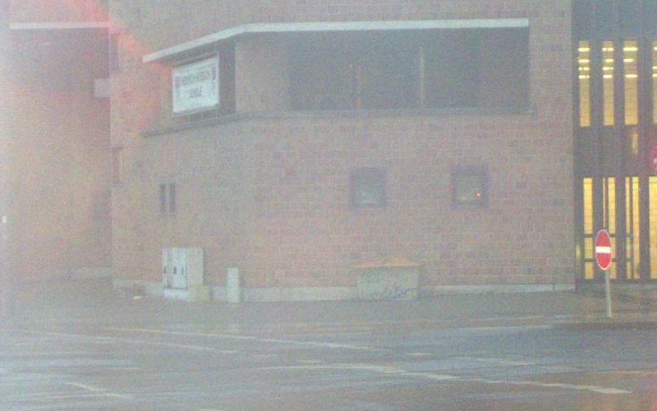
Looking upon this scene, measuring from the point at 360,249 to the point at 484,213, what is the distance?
3045 millimetres

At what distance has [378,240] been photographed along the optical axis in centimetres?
6673

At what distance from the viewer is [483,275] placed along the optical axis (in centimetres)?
6663

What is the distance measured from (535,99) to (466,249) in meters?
4.45

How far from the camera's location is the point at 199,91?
75.7 m

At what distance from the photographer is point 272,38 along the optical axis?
6842cm

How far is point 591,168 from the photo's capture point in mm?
66496

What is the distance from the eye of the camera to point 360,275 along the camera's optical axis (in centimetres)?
6672

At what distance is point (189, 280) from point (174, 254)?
4501 millimetres

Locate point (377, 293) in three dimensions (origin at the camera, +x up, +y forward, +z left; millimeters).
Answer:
(-2060, 66753, -1154)

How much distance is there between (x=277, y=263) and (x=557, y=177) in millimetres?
6921

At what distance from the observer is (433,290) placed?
6524 cm

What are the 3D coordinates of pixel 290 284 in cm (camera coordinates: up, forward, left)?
(-185, 6681, 90)

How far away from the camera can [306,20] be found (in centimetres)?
6682

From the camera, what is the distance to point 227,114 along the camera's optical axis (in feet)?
253

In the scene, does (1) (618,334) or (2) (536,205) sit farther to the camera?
(2) (536,205)

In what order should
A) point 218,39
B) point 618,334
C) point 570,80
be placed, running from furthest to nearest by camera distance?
point 218,39, point 570,80, point 618,334

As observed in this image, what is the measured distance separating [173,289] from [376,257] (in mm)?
12383

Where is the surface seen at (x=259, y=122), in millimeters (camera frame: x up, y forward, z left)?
(1984, 68031, 1649)

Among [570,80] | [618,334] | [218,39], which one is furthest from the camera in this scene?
[218,39]

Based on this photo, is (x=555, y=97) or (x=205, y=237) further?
(x=205, y=237)

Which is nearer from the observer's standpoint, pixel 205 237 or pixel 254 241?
pixel 254 241

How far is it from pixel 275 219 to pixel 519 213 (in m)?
5.76
